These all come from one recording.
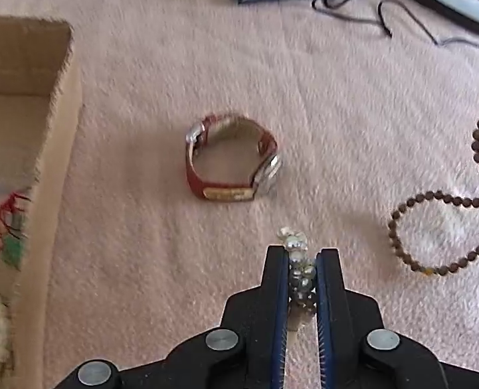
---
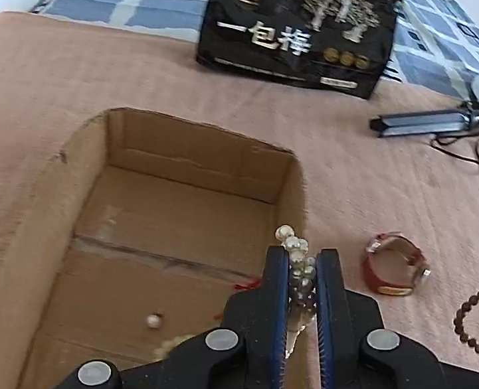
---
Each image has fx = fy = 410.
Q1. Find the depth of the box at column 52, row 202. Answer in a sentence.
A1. The box at column 52, row 202 appears at a camera distance of 0.27 m.

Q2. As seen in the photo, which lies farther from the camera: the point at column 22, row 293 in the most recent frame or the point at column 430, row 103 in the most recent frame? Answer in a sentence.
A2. Between the point at column 430, row 103 in the most recent frame and the point at column 22, row 293 in the most recent frame, the one that lies farther from the camera is the point at column 430, row 103 in the most recent frame.

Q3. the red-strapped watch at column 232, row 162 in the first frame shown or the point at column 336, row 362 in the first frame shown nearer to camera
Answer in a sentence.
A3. Between the point at column 336, row 362 in the first frame shown and the red-strapped watch at column 232, row 162 in the first frame shown, the nearer to the camera turns out to be the point at column 336, row 362 in the first frame shown.

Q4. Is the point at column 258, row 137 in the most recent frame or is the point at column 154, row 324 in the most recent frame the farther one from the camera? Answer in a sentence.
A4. Of the point at column 258, row 137 in the most recent frame and the point at column 154, row 324 in the most recent frame, the one with the larger depth is the point at column 258, row 137 in the most recent frame.

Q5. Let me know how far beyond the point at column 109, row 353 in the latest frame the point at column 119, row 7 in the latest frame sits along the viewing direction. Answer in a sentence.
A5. The extra depth of the point at column 119, row 7 in the latest frame over the point at column 109, row 353 in the latest frame is 0.34 m.

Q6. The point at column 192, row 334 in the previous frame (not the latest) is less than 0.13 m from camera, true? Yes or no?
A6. no

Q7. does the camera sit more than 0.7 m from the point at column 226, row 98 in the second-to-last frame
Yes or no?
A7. no

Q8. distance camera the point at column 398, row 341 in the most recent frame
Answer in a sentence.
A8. The z-distance from the camera to the point at column 398, row 341 in the most recent frame is 0.08 m.

